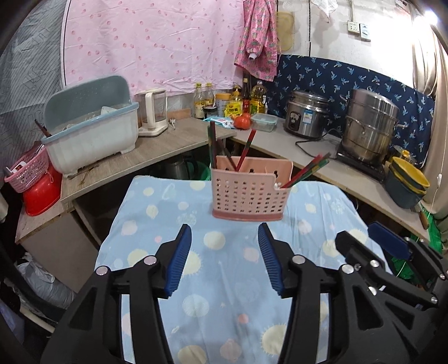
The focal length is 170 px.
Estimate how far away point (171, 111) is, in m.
0.95
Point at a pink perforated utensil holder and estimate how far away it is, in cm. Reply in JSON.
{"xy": [249, 193], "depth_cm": 38.1}
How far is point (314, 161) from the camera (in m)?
0.29
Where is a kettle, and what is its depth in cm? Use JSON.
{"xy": [153, 112], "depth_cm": 69.6}
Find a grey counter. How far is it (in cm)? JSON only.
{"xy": [157, 151], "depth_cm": 62.3}
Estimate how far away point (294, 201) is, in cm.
48.3
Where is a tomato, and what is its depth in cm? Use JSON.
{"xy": [242, 122], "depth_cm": 91.7}
